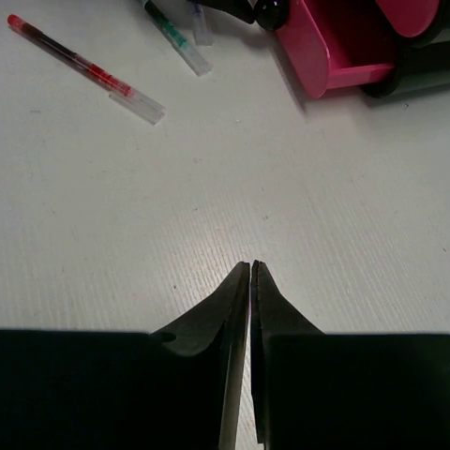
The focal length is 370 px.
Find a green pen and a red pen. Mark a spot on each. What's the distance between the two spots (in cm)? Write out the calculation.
Green pen: pixel (201, 66), depth ≈ 32.0 cm
Red pen: pixel (129, 97), depth ≈ 29.1 cm
Difference in the image plane ≈ 6.4 cm
Depth difference = 32.0 - 29.1 = 2.9 cm
Total distance = √(difference in the image plane² + depth difference²) = √(6.4² + 2.9²) = 7.0 cm
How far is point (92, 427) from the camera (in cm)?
2.8
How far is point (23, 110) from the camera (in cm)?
26.8
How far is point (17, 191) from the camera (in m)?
0.245
